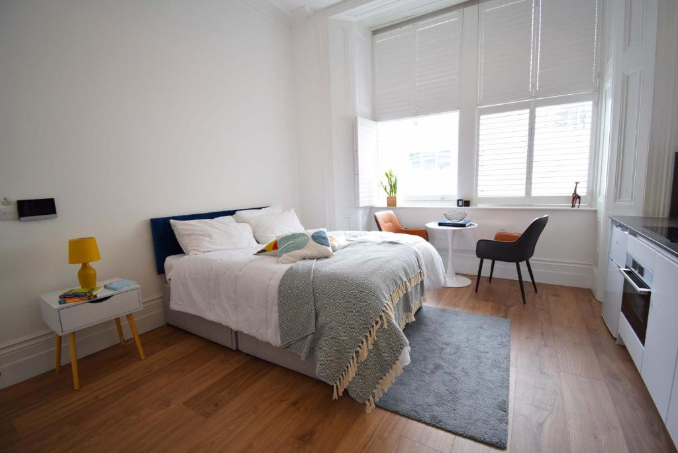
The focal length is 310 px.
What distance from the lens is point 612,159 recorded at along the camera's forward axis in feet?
9.39

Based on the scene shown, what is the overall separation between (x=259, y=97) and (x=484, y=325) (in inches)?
141

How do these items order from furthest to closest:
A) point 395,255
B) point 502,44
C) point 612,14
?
point 502,44 → point 612,14 → point 395,255

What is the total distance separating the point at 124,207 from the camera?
2652 mm

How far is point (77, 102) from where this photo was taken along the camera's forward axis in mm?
2350

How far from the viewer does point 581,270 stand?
11.8 ft

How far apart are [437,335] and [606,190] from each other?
2160 millimetres

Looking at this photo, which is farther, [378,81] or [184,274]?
[378,81]

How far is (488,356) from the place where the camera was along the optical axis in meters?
2.22

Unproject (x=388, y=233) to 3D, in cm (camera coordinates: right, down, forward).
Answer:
(49, 7, 304)

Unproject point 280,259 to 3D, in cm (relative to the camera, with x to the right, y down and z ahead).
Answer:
(-44, 25, 230)

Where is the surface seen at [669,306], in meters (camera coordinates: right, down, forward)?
(1.58, 0.38, 1.48)

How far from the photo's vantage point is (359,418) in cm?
169

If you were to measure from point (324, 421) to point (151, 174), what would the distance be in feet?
8.28

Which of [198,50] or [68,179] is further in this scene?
[198,50]

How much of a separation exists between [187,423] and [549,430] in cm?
190

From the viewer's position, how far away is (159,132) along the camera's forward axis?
2.88 metres

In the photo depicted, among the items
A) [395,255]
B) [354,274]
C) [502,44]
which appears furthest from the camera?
[502,44]

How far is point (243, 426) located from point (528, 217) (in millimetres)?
3746

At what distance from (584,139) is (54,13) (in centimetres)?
506

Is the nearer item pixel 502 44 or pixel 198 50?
pixel 198 50

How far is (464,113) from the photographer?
413cm

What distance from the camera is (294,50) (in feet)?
14.4
